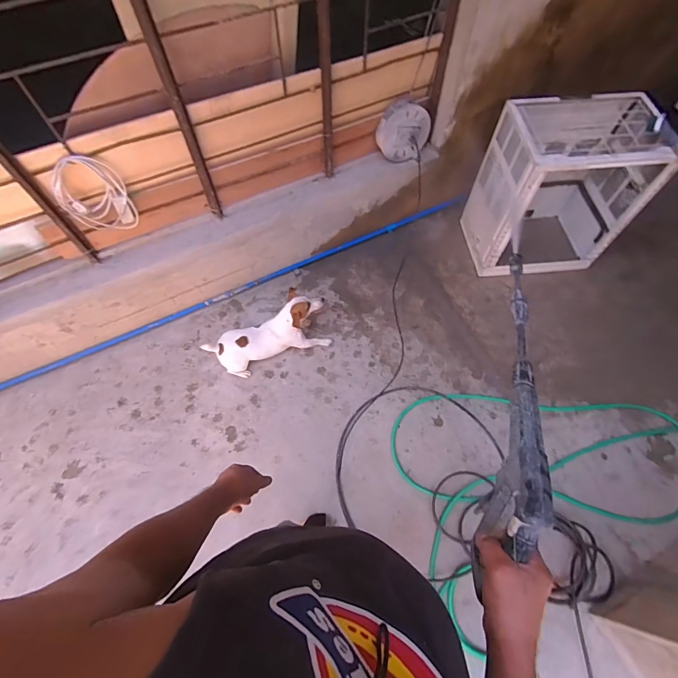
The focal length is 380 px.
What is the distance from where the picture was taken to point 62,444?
1543 mm

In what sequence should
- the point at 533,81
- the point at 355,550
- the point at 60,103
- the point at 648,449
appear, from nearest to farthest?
the point at 355,550 < the point at 60,103 < the point at 648,449 < the point at 533,81

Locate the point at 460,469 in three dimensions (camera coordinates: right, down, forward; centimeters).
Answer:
(47.2, 50.6, 145.2)

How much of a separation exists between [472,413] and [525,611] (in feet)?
3.963

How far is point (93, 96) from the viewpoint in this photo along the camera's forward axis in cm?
110.2

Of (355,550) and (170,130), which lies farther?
(170,130)

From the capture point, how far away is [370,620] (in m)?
0.312

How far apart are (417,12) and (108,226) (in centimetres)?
139.6

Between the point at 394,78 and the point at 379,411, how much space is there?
4.322 ft

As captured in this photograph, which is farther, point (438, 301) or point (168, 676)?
point (438, 301)

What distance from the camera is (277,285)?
1893mm

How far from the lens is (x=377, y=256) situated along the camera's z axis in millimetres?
1981

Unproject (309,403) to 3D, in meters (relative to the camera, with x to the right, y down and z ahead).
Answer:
(-0.129, 0.280, 1.616)

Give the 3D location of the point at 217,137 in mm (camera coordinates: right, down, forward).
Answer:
(-432, -716, 1331)

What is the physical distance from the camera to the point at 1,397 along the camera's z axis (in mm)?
1621

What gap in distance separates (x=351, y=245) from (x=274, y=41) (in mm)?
937

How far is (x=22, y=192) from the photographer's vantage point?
1.204m

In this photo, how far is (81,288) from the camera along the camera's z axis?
1539 mm

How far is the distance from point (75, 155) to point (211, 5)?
605mm

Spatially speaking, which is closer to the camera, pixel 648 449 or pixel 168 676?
pixel 168 676

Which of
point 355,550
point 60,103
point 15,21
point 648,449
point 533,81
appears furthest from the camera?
point 533,81

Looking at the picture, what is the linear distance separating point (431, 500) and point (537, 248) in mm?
1576

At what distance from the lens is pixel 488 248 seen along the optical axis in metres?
1.763
